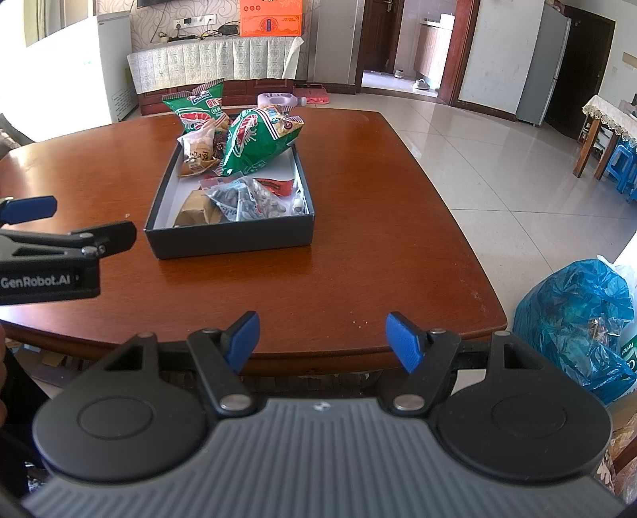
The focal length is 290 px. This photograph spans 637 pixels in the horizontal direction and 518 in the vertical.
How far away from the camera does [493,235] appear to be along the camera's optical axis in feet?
3.591

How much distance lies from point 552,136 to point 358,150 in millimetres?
3527

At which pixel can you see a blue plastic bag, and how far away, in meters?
[573,315], 0.551 meters

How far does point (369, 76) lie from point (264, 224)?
326.0cm

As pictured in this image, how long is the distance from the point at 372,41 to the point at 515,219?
9.852 ft

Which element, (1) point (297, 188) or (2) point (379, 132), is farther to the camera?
(2) point (379, 132)

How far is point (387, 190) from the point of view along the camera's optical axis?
0.409 m

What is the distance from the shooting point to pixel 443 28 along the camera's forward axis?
241.4 centimetres

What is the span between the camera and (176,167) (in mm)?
369

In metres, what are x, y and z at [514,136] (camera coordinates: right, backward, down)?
(1.747, -2.159, -0.985)

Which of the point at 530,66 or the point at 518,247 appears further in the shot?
the point at 530,66

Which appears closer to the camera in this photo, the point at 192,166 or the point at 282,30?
the point at 192,166

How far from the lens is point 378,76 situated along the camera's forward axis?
2.985m

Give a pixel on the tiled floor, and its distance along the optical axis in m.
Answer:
(497, 167), 1.578 m

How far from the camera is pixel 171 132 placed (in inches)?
19.84

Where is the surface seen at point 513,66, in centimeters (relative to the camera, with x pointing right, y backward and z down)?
(192.9, -213.0, -181.1)

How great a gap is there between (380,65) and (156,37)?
8.709ft

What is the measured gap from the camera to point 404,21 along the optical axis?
2.786 meters

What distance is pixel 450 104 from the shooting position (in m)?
2.443
